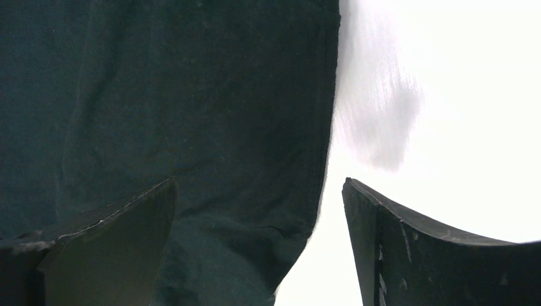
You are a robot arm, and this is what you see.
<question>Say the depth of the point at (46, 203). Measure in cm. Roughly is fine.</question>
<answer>26 centimetres</answer>
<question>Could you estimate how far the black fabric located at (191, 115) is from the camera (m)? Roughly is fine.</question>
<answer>0.19 metres</answer>
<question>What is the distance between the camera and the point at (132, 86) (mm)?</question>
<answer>194 millimetres</answer>
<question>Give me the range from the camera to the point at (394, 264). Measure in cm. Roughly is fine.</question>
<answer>9 centimetres</answer>
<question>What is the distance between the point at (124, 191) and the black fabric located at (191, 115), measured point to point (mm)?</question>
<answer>97 millimetres</answer>
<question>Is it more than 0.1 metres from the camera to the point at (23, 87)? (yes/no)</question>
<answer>yes</answer>
